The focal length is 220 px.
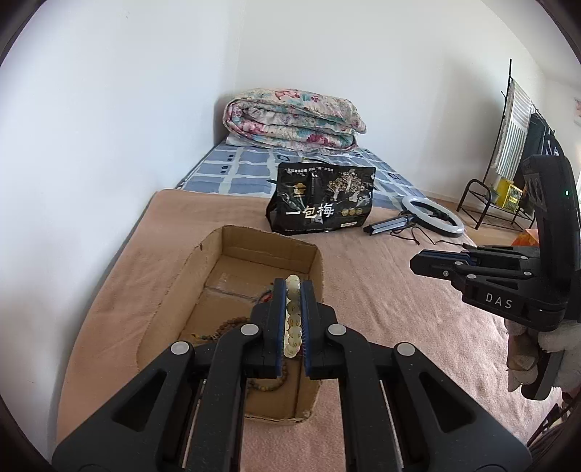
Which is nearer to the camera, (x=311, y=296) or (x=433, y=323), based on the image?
(x=311, y=296)

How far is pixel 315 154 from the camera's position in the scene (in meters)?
1.10

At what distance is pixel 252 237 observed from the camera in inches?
13.99

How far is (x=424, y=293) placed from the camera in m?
0.36

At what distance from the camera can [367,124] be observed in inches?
59.07

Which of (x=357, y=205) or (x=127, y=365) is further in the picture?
(x=357, y=205)

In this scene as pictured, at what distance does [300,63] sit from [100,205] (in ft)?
4.89

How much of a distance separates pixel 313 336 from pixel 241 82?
5.307ft

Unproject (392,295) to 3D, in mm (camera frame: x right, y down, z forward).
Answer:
(179, 116, 355)

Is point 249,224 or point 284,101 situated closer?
point 249,224

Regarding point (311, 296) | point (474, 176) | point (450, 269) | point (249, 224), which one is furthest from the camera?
point (474, 176)

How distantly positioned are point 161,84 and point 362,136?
149.2 centimetres

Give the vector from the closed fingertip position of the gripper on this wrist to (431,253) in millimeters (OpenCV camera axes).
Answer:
(126, -13, 42)

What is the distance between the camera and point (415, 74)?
1.26m

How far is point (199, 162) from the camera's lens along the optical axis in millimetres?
838

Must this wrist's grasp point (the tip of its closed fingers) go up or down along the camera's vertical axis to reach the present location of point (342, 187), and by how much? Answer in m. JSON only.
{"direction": "up", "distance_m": 0.121}

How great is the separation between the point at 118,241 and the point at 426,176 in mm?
2193

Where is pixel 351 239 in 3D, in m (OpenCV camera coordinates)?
(0.134, 0.023, 0.488)

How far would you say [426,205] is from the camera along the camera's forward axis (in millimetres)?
752

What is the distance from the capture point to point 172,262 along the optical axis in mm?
341

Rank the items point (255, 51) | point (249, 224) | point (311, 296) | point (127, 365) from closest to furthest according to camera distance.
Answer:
point (311, 296) → point (127, 365) → point (249, 224) → point (255, 51)

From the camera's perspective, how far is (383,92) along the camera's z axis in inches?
53.51

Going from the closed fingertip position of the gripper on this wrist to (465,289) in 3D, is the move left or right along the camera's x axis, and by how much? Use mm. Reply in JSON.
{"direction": "right", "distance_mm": 114}

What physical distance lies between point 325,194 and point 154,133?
0.43m

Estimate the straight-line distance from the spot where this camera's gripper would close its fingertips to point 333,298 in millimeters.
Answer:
230

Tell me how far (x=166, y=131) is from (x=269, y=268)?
1.520 feet

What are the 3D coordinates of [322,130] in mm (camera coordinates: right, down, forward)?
(163, -515, 1092)
